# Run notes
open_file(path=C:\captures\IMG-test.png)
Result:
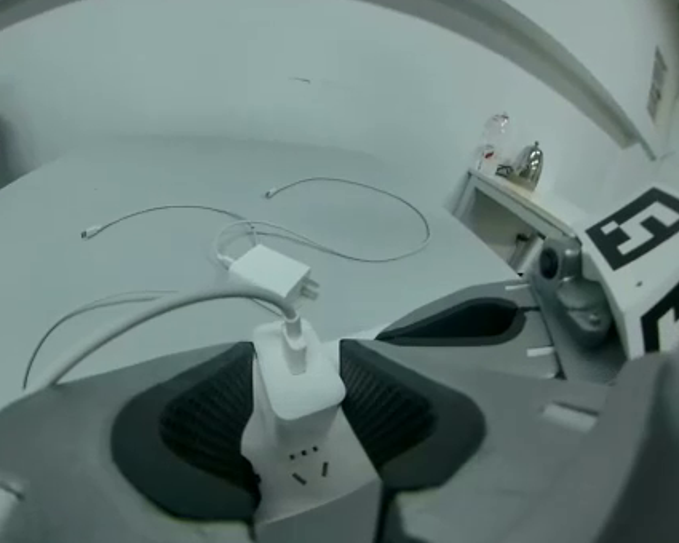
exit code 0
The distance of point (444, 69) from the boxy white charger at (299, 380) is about 119.8 cm.
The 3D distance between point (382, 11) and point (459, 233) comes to 89.2 cm.
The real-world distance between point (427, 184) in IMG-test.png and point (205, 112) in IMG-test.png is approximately 103.4 cm.
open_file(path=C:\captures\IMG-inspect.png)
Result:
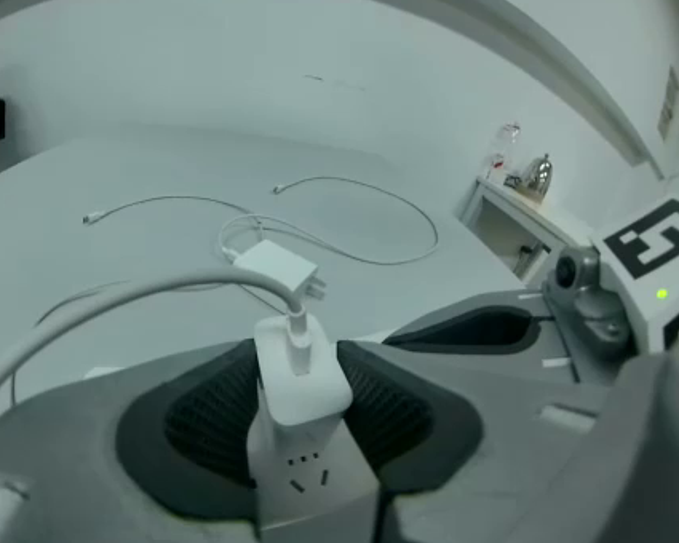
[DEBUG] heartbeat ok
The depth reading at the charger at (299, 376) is 9.6 cm.
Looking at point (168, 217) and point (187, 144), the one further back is point (187, 144).
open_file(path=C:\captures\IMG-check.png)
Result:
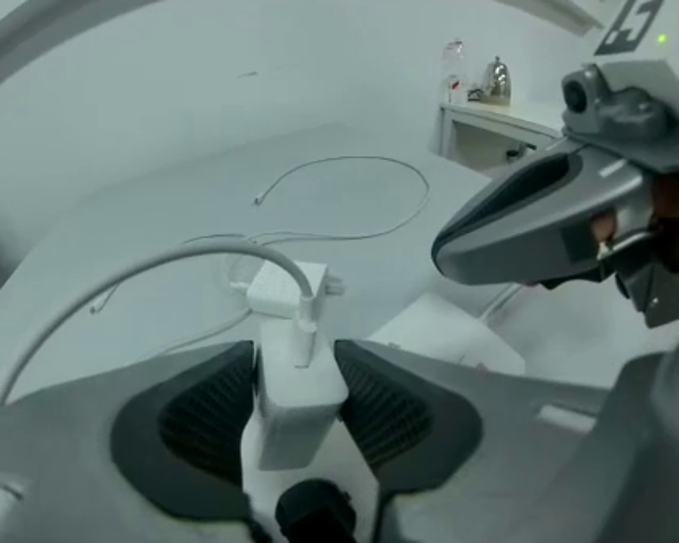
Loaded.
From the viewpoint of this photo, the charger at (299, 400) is 8.5 cm away.
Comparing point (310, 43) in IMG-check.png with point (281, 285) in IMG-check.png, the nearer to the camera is point (281, 285) in IMG-check.png.
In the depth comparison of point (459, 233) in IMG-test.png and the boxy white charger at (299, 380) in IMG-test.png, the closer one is the boxy white charger at (299, 380) in IMG-test.png.
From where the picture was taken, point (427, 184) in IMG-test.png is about 109.6 cm away.
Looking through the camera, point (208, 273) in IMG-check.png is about 26.9 cm away.
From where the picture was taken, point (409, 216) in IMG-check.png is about 32.4 cm away.
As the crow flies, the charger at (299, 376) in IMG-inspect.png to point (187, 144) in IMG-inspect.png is 68.7 cm.
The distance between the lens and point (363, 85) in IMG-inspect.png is 76.1 cm.
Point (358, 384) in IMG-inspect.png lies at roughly 9.3 cm from the camera.
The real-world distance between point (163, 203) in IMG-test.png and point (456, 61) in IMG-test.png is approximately 118.9 cm.
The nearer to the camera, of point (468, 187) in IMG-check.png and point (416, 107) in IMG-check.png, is point (468, 187) in IMG-check.png.
